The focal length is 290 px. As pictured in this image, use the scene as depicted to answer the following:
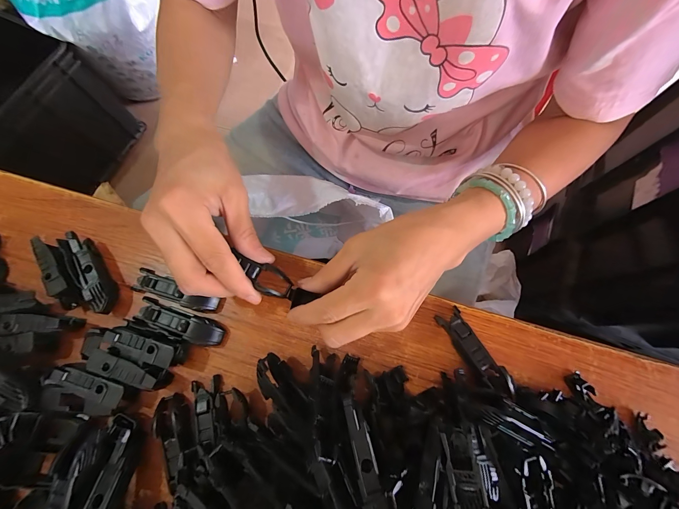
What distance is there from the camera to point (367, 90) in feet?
0.845

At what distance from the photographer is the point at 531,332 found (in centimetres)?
22.7

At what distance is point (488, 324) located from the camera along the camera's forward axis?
23.0 centimetres

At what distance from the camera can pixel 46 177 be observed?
0.742 metres

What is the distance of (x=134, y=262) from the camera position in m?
0.247

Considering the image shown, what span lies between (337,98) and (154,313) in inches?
10.23

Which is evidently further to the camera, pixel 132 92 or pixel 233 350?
pixel 132 92

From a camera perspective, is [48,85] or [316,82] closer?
[316,82]

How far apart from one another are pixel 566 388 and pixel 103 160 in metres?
1.226

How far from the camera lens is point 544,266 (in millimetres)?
595

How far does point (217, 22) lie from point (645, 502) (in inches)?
19.51

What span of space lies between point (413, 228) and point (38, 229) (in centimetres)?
31.9

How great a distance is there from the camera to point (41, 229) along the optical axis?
253 mm

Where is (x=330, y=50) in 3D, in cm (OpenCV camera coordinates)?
(-0.8, -17.2, 24.3)

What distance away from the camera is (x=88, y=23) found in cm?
68.7

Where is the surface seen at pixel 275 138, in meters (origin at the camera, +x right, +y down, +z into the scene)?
(-0.092, -0.167, 0.417)

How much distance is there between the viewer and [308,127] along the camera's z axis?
1.218 ft

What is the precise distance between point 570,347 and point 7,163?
3.424 ft

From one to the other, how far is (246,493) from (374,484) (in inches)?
2.85

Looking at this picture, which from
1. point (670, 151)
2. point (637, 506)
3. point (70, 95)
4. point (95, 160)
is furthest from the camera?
point (95, 160)

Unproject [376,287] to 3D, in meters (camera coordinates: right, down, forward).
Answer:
(0.021, 0.019, 0.163)

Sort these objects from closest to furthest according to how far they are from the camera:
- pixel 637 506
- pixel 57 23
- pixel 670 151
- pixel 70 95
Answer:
pixel 637 506 < pixel 670 151 < pixel 57 23 < pixel 70 95

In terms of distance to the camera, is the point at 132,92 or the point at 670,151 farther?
the point at 132,92
